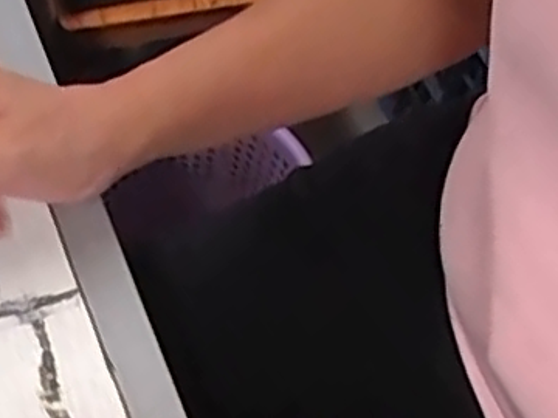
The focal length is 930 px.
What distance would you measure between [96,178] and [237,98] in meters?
0.080

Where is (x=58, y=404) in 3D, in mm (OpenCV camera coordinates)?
(-94, 83, 388)

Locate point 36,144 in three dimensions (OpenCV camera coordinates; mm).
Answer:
(-100, -26, 376)

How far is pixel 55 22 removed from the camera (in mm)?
858

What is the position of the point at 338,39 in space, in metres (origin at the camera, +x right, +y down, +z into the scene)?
(0.029, -0.084, 0.464)

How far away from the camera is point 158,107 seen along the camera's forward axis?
0.423 m

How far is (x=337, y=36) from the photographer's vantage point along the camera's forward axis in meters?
0.463

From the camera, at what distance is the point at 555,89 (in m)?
0.346

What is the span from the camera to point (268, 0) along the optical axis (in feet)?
1.500

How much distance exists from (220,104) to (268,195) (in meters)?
0.165

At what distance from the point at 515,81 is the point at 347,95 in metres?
0.124

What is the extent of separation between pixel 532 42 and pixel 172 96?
16.1 centimetres

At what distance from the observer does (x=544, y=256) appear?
1.179 ft

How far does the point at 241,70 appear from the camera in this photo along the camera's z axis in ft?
1.461

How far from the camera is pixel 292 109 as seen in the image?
0.467 metres

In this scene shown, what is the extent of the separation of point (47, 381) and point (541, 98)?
230 millimetres

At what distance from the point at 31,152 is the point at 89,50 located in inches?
20.25

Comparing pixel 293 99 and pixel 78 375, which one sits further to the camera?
pixel 293 99

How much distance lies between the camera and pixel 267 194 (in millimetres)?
601
